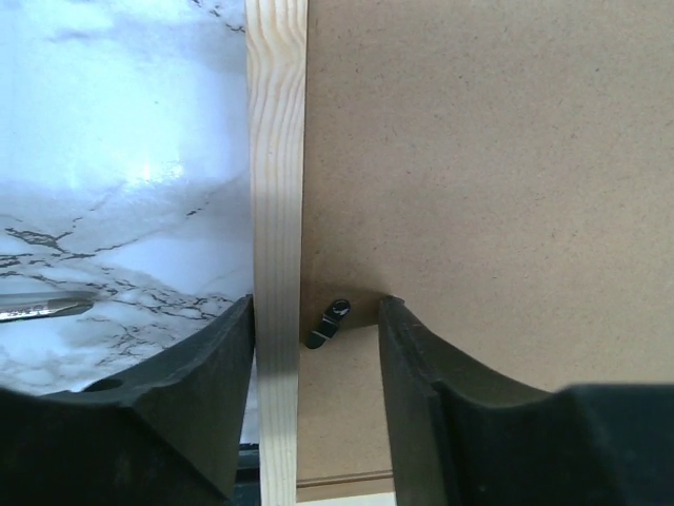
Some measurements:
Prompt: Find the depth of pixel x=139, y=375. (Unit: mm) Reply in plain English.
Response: The estimated depth of pixel x=139, y=375 from the camera is 79 millimetres.

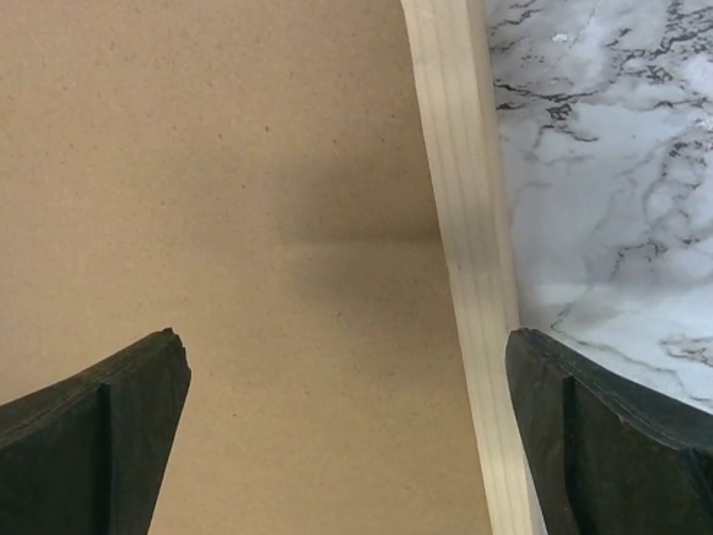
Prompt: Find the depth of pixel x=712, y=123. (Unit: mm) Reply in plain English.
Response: The estimated depth of pixel x=712, y=123 from the camera is 134 millimetres.

